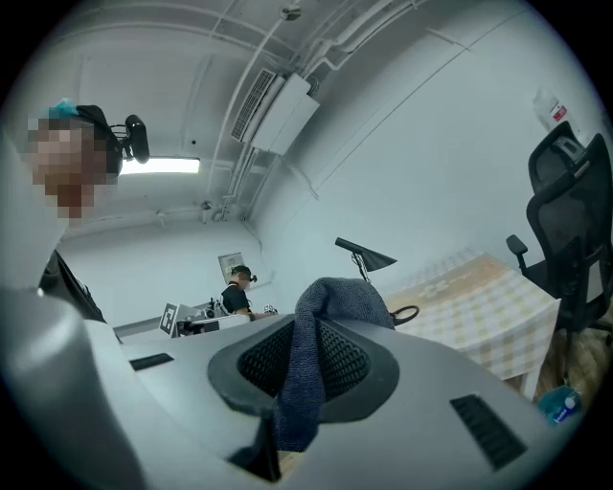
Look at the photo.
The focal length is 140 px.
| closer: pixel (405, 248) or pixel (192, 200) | pixel (405, 248) |
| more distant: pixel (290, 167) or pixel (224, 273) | pixel (224, 273) |
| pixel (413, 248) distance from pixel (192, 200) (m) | 3.4 |
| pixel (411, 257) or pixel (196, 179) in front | pixel (411, 257) |
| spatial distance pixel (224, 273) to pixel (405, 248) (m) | 2.8 |
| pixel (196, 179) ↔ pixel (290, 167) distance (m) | 1.6 |
